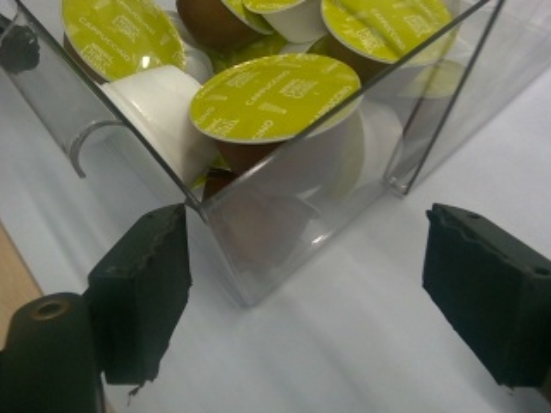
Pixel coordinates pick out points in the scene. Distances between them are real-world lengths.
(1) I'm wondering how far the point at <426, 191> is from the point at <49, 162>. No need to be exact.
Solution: 21 centimetres.
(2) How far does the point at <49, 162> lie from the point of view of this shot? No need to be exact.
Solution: 22 centimetres.
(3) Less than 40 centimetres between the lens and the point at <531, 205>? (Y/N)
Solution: Y.
